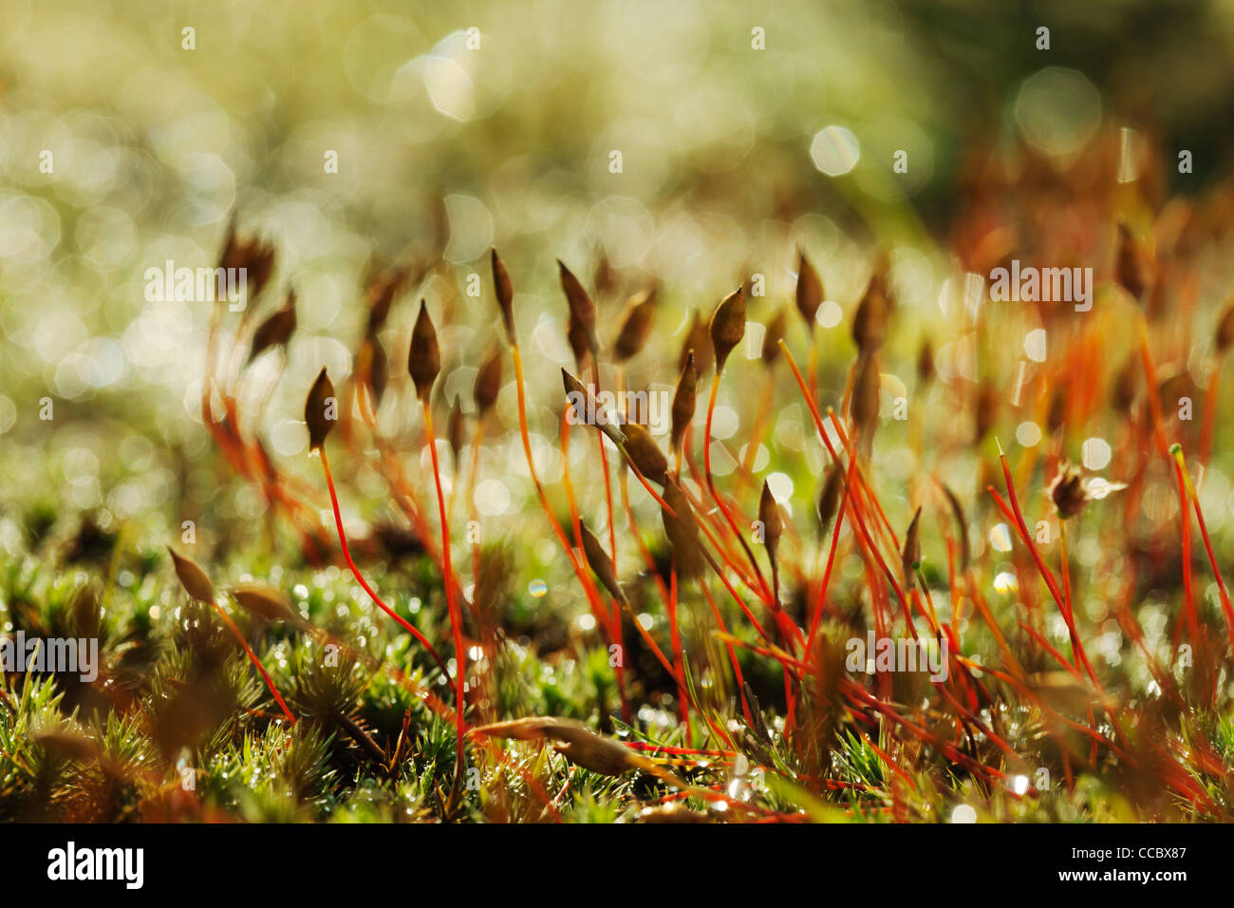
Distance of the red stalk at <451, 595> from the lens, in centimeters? 10.9 centimetres
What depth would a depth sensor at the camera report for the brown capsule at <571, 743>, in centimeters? 9.6 centimetres
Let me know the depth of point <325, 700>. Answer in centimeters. 11.4 centimetres
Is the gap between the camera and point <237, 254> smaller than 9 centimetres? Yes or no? No
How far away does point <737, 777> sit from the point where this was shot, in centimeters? 10.7 centimetres
